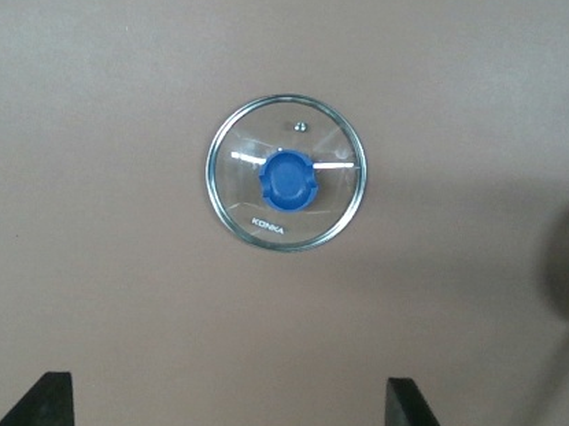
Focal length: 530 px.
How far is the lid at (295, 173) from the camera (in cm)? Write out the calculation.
Actual size ≈ 17.3 cm
Edge pixels: (206, 173), (365, 173)
Size in the image = 365 − 206 = 159 px
Distance = focal length × actual size / size in the image = 530 × 17.3 / 159 = 57.7 cm
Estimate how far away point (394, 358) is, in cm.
61.9
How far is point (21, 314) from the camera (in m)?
0.603
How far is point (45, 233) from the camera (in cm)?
58.7
